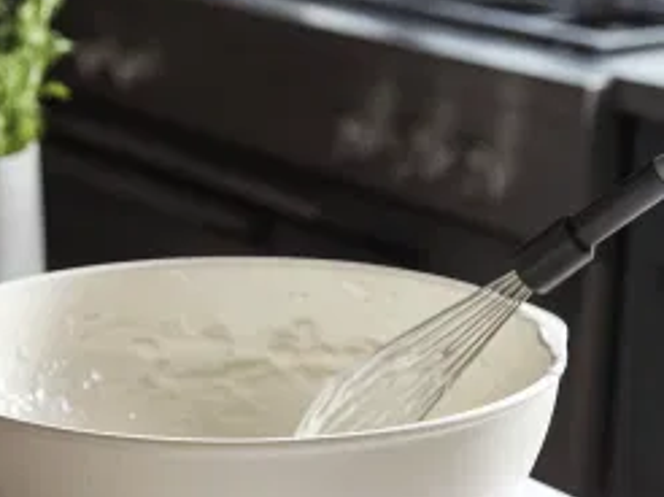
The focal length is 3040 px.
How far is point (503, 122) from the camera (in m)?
1.855
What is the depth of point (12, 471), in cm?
103.5
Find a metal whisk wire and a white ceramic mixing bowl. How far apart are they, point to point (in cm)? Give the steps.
Metal whisk wire: at (417, 365), depth ≈ 117.4 cm
White ceramic mixing bowl: at (203, 438), depth ≈ 107.6 cm
Difference across the image ≈ 8.5 cm
Depth difference = 117.4 - 107.6 = 9.8 cm
Distance = √(difference across the image² + depth difference²) = √(8.5² + 9.8²) = 13.0 cm
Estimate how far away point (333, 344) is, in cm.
124.4
